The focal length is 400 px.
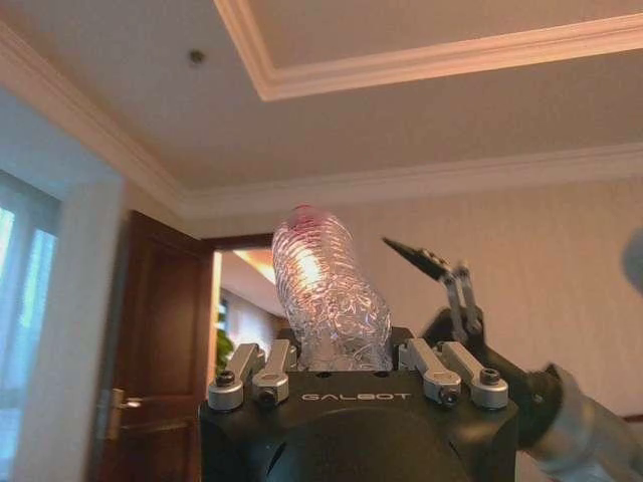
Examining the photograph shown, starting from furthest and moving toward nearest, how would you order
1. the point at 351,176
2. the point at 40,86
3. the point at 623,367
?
the point at 351,176 > the point at 623,367 > the point at 40,86

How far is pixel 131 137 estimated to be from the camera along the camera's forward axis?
7.857ft

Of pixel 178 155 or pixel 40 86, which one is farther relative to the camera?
pixel 178 155

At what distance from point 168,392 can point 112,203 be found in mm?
1185

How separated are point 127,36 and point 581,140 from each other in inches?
104.23

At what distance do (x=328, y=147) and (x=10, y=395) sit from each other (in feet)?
8.539

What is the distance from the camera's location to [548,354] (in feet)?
7.728

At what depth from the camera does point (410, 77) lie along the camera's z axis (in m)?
2.005

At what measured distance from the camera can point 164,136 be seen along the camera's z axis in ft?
7.870

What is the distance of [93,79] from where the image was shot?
194.5 cm

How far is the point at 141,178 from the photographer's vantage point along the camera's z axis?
254.8cm

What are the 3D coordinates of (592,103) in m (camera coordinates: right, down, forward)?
(1.506, -0.793, 2.200)

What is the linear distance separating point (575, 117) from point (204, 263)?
256.0 cm

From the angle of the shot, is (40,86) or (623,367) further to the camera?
(623,367)

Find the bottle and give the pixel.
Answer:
(327, 291)

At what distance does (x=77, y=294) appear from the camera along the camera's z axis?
2209mm

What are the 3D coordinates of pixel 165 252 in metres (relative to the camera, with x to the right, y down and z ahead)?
(-0.999, 0.047, 2.486)

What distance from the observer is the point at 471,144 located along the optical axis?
8.340 ft
